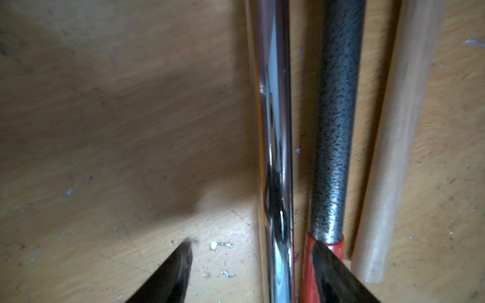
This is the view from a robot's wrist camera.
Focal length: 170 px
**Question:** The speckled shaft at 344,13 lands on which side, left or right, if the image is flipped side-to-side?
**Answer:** left

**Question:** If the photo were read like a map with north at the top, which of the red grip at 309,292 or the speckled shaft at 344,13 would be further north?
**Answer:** the speckled shaft

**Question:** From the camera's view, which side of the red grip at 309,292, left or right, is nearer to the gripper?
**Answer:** left

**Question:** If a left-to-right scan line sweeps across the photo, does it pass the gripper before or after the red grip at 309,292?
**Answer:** before

